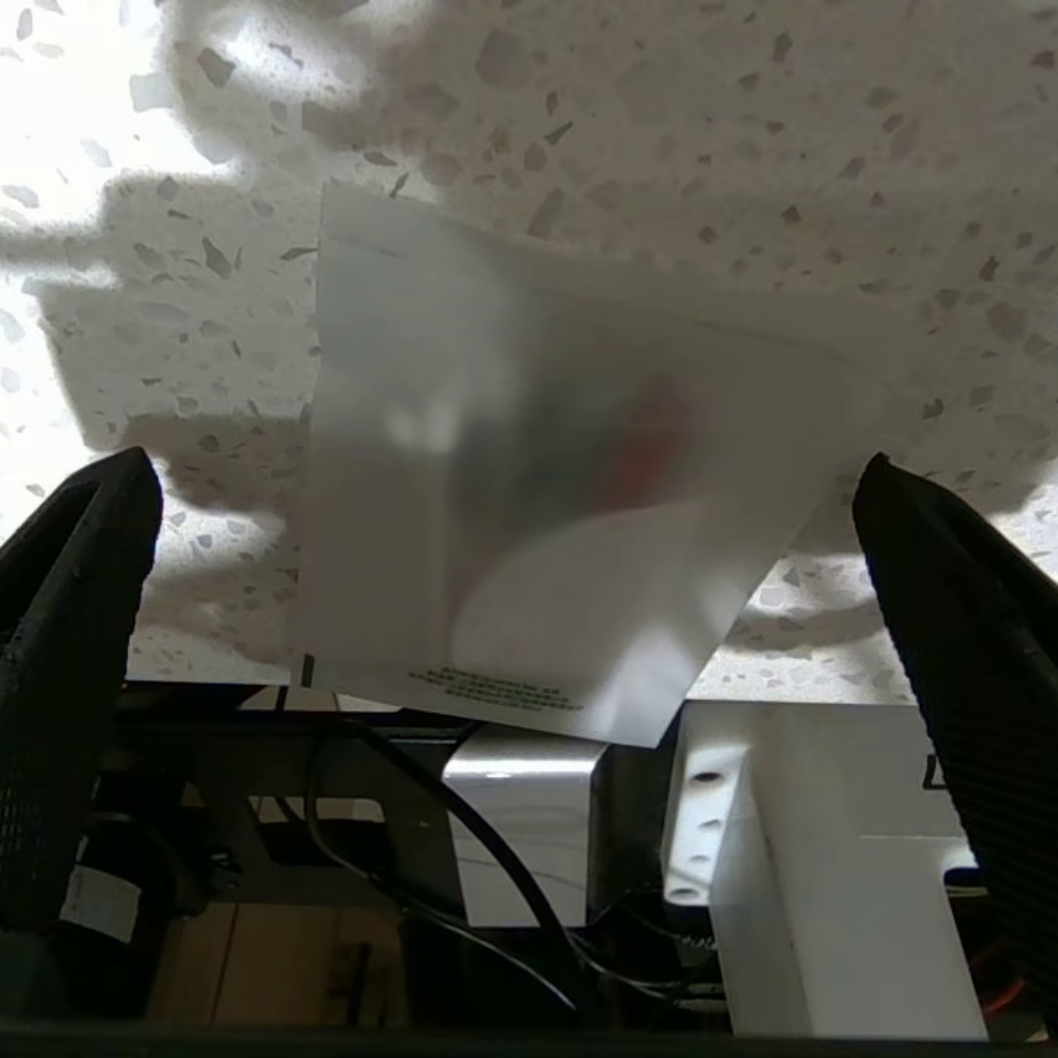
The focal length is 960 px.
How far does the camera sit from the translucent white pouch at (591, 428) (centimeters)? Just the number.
11.8
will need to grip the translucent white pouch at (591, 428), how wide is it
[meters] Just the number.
0.068
